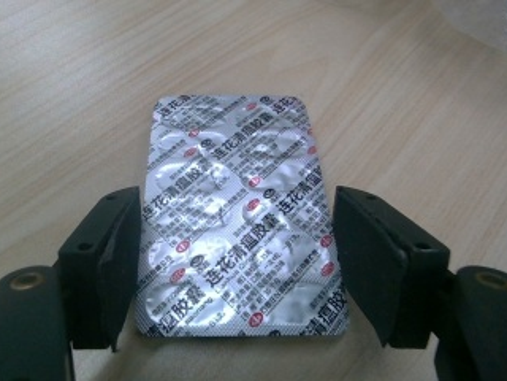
Would a ruler show the foil blister pack as wider than 3 centimeters? Write 1 for yes and 0 for no. -> 1
I want to know how far the foil blister pack is from the camera. -> 8.5 centimeters.
